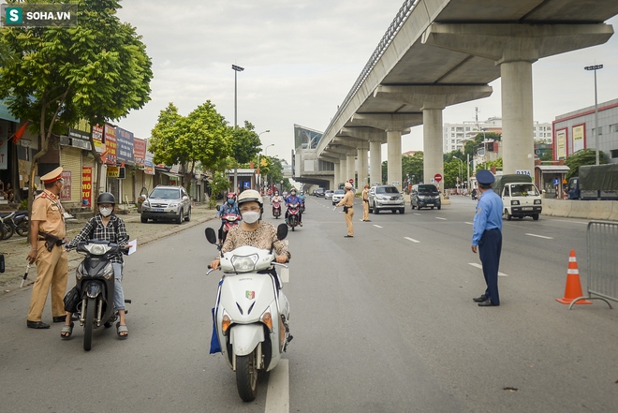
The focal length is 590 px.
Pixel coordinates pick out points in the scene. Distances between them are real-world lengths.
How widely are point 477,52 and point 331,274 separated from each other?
24335 millimetres

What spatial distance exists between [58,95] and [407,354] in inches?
648

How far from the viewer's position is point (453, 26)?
30484mm

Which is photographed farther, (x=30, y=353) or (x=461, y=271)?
(x=461, y=271)

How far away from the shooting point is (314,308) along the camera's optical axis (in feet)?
26.0

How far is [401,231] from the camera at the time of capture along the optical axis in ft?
70.8

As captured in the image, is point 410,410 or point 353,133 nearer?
point 410,410

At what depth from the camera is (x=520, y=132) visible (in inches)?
1267

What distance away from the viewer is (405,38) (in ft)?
117

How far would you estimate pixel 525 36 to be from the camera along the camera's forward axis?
30797 mm

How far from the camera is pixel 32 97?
22172mm

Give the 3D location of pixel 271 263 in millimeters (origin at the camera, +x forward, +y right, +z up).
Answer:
(4848, -309, -466)

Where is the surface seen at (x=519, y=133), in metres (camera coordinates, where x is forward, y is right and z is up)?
(32.22, 11.40, 3.96)

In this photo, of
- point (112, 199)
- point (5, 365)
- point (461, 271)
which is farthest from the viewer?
point (461, 271)

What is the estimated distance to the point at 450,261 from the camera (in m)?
12.8

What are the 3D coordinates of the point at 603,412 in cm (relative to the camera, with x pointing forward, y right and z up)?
(412, 204, -143)

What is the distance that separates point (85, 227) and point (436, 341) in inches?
156

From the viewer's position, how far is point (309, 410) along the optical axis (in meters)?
4.23

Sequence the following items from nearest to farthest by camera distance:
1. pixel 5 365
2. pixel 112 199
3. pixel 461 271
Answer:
pixel 5 365
pixel 112 199
pixel 461 271

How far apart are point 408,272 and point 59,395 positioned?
7.57m

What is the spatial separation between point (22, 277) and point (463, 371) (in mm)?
8967

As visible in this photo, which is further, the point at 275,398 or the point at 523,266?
the point at 523,266

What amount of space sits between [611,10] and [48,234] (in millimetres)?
29847
